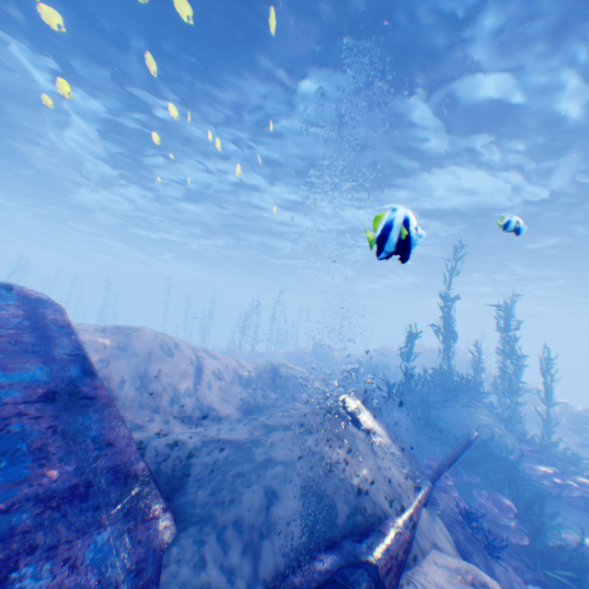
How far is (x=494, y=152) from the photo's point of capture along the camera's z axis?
1287cm

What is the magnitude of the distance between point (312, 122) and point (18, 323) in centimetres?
1223

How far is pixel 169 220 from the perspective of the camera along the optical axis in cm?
2775

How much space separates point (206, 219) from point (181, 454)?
23.7 meters

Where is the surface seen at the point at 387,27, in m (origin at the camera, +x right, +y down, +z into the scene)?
(2.67, -7.65, 8.43)

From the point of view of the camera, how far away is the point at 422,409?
35.1 ft

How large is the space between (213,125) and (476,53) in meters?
10.4

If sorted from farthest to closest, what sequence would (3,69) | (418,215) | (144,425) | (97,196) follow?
1. (97,196)
2. (418,215)
3. (3,69)
4. (144,425)

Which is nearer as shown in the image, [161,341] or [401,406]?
[161,341]

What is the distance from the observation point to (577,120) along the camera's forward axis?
35.0 ft

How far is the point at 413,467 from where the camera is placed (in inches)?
262

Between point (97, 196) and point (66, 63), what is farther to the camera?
point (97, 196)

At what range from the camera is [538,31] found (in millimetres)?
8023

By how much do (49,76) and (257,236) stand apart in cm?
1850

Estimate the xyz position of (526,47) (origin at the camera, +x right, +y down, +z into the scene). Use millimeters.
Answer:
(6676, -7099, 8461)

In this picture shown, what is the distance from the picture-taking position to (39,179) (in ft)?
73.3

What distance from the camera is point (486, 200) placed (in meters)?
16.8

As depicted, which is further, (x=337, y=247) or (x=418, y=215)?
(x=337, y=247)

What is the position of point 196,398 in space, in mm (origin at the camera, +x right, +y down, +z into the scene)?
(-2599, 2770, 7809)

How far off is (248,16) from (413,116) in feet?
22.2

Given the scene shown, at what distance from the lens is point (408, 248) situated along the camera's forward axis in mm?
2361

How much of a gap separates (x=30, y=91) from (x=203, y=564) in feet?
61.5

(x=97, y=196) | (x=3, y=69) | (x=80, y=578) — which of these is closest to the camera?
(x=80, y=578)
